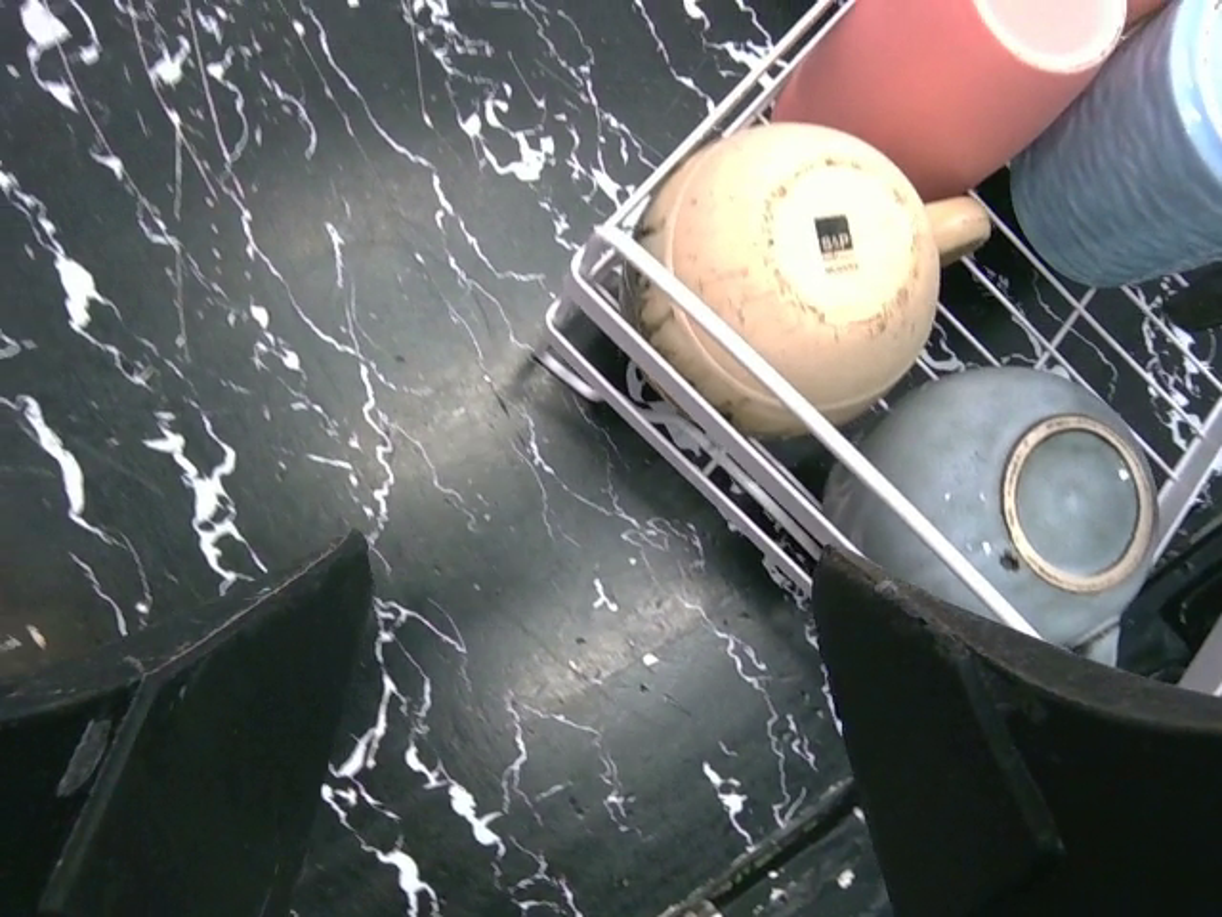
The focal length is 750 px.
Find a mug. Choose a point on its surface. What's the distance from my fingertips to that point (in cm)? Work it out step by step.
Where the fingertips would meet: at (587, 559), depth ≈ 14.9 cm
Mug: at (948, 85), depth ≈ 22.8 cm
Ahead = object depth − fingertip depth = 22.8 − 14.9 = 7.9 cm
Right of the fingertips ≈ 11.0 cm
Down from the fingertips ≈ -13.5 cm
Total distance = √(ahead² + right² + down²) = √(7.9² + 11.0² + (-13.5)²) = 19.1 cm
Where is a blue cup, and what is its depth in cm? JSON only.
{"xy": [1117, 190], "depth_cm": 28.2}
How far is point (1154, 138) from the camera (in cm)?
26.2
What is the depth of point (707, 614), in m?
0.333
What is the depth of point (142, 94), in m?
0.303
